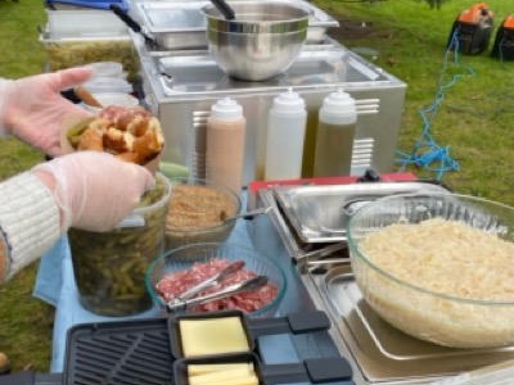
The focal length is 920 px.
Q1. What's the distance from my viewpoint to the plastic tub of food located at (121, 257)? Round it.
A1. The estimated depth of the plastic tub of food located at (121, 257) from the camera is 1.3m.

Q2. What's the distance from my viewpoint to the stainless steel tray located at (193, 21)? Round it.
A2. The estimated depth of the stainless steel tray located at (193, 21) from the camera is 2.0m.

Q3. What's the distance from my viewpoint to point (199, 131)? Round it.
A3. The estimated depth of point (199, 131) from the camera is 1.6m.

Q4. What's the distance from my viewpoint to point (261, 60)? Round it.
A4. The estimated depth of point (261, 60) from the camera is 1.7m.

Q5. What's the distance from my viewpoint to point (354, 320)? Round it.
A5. The estimated depth of point (354, 320) from the camera is 1.2m.

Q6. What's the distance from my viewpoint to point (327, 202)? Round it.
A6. The estimated depth of point (327, 202) from the camera is 1.4m.

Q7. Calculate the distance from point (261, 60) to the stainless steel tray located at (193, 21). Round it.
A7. Going straight from point (261, 60) to the stainless steel tray located at (193, 21) covers 0.4m.

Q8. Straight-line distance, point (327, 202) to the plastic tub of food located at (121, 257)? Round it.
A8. A straight line from point (327, 202) to the plastic tub of food located at (121, 257) would be 0.3m long.

